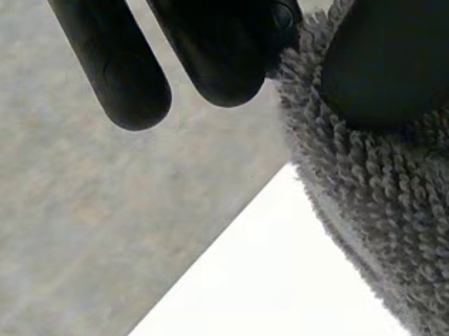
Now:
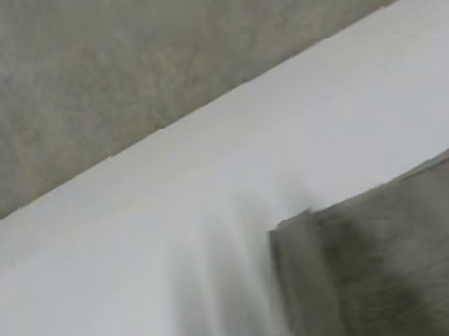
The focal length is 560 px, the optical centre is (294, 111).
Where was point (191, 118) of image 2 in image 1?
[185, 283]
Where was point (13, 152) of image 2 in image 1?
out of view
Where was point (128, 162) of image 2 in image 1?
out of view
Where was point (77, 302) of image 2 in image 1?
out of view
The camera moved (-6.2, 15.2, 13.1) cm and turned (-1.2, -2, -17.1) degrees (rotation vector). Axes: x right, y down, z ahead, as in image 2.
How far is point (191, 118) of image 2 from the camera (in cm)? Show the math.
Match in image 1: (185, 283)
Lens distortion: small
With the camera's turn undone = (185, 283) rotated by (1.2, 2, 17.1) degrees = (162, 233)
Parallax in y = 233 − 118 = 115 px
Pixels from centre = 233 − 111 = 122 px
Depth = (focal length × move down − pixels from centre × move ahead) ÷ parallax = (560 × 15.2 − 122 × 13.1) ÷ 115 = (8512 − 1598.2) ÷ 115 = 6913.8 ÷ 115 = 60.1 cm
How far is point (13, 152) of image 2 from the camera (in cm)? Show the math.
Match in image 1: out of view, so can't triangulate
Estimated depth ≈ 58.0 cm
